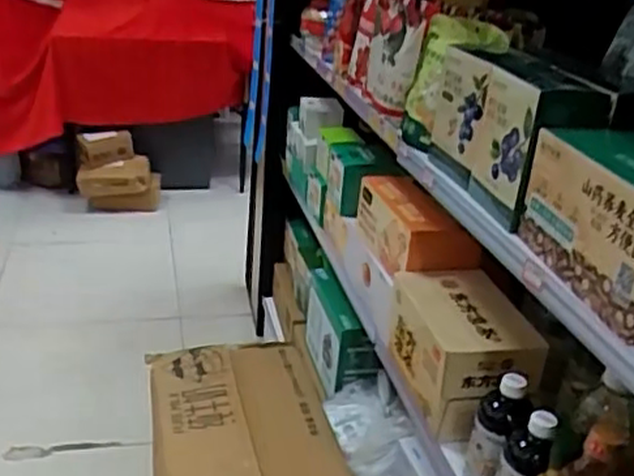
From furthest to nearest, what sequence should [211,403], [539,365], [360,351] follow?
[360,351]
[211,403]
[539,365]

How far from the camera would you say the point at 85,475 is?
1841 millimetres

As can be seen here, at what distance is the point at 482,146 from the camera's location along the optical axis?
93.9 cm

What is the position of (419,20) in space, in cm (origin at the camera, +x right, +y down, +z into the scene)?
(16.4, -34.8, 117.7)

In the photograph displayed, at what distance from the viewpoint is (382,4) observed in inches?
47.78

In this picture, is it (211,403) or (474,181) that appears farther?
(211,403)

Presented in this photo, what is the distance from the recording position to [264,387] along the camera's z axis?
55.65 inches

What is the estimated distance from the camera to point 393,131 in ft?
4.075

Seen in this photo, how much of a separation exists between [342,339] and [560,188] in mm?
896

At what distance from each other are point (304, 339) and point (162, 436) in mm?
715

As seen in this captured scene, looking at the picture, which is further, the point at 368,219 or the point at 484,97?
the point at 368,219

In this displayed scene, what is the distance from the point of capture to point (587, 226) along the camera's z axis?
71.7 centimetres

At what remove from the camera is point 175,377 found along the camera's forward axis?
55.75 inches

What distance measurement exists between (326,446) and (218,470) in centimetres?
20.3

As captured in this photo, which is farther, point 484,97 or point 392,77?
point 392,77

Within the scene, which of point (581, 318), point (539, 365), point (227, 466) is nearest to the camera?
point (581, 318)

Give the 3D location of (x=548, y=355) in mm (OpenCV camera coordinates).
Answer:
(338, 171, 1081)

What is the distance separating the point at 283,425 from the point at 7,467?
2.977 ft

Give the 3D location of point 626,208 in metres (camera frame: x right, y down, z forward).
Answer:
(0.276, -0.027, 0.659)

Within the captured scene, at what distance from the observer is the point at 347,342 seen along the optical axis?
5.254 feet

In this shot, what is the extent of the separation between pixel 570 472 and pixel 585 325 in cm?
17.3

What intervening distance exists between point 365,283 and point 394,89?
0.374m

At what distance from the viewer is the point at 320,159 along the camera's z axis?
1698 mm
